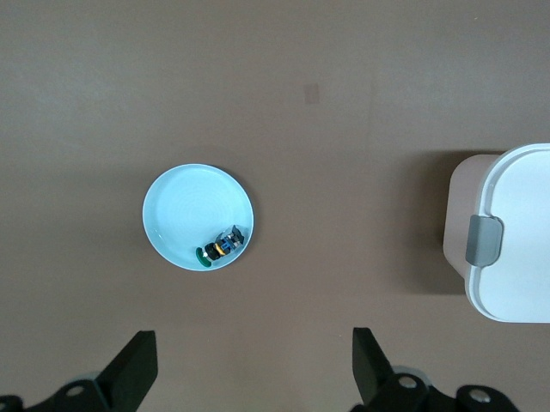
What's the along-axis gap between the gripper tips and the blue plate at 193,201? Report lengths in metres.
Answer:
Approx. 0.401 m.
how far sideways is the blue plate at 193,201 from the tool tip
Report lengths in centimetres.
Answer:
I'd say 13.2 cm to the left.
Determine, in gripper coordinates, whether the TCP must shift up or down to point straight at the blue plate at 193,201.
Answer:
You'd move up.
